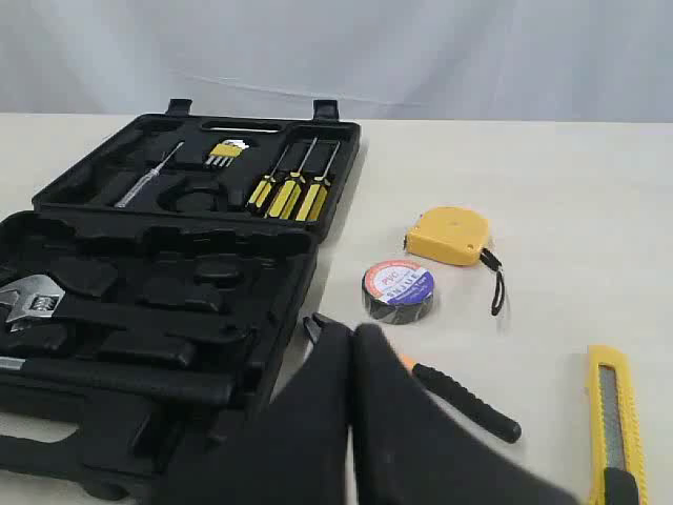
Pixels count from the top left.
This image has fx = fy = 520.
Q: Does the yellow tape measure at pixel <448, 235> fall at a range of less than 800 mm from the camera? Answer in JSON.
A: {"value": true}
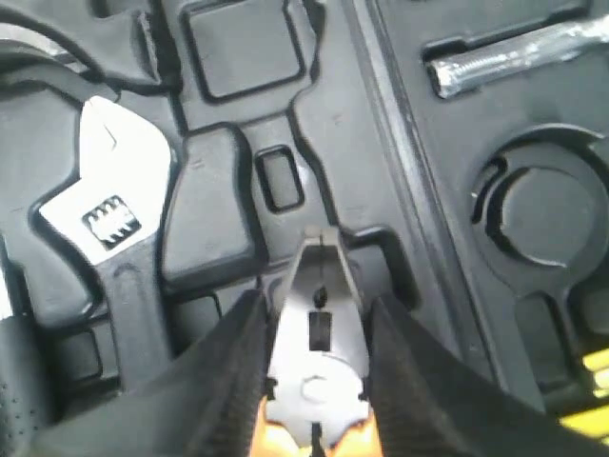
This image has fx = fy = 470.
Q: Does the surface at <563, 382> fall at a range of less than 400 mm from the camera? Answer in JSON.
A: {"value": true}
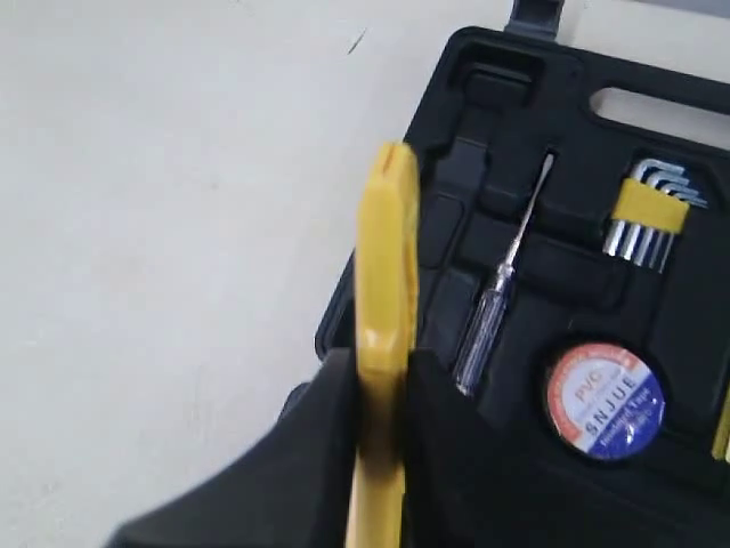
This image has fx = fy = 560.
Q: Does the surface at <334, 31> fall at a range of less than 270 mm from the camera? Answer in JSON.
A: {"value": false}
